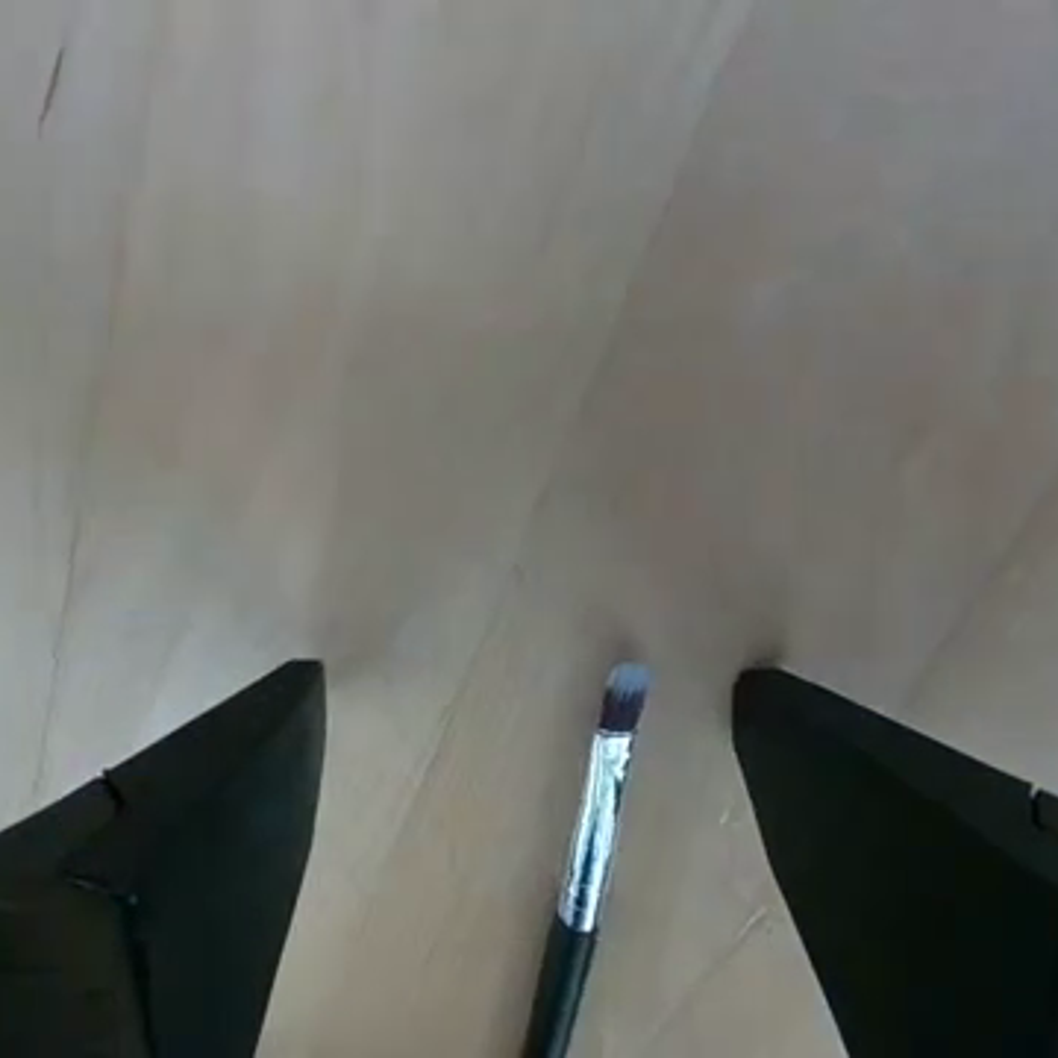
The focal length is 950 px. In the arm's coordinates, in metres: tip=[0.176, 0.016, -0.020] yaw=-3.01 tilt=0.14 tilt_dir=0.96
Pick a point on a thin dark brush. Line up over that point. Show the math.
Thin dark brush: pixel (592, 839)
Going straight down, the gripper lands at: (534, 704)
Gap right in the image ≈ 0.007 m
Gap up in the image ≈ -0.016 m
Image right, in the arm's axes = (cos(yaw), sin(yaw)) = (cos(-3.01), sin(-3.01)) = (-0.991, -0.131)
Image up, in the arm's axes = (-sin(yaw), cos(yaw)) = (0.131, -0.991)
Move = gap right × image right + gap up × image up = 0.007 × (-0.991, -0.131) + (-0.016) × (0.131, -0.991) = (-0.009, 0.015) m
Goal = tip + move = (0.176, 0.016) + (-0.009, 0.015) = (0.167, 0.031) m
Length of the move = √((-0.009)² + 0.015²) = 0.017 m
Lined up already (within 0.02 m)? 0.017 < 0.02, so yes
